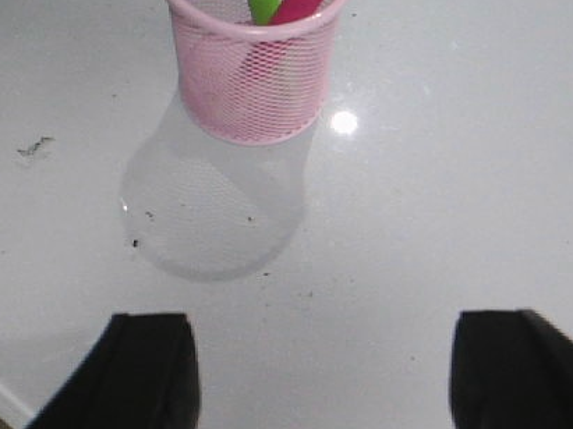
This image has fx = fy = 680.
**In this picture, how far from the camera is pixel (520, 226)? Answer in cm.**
35.0

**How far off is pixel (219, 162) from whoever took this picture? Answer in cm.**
35.5

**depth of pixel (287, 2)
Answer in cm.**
30.2

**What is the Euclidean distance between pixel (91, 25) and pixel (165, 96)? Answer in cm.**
6.3

